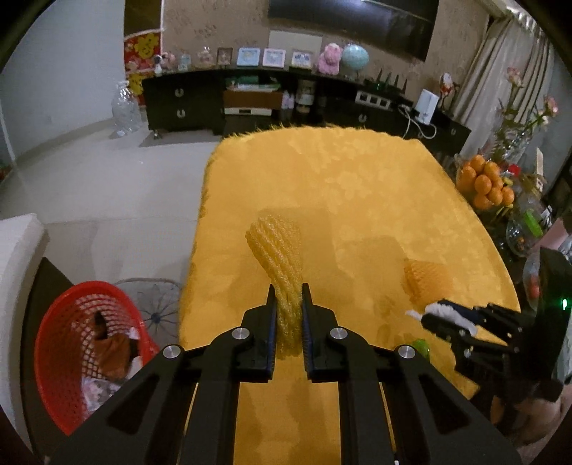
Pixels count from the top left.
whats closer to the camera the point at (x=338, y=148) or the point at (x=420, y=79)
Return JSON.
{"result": "point at (x=338, y=148)"}
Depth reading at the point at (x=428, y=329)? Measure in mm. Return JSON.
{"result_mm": 171}
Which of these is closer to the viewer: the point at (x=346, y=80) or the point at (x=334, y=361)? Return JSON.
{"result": "point at (x=334, y=361)"}
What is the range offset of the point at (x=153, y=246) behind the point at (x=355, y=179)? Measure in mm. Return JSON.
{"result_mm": 290}
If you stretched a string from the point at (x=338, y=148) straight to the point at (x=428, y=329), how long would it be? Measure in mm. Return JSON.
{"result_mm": 421}
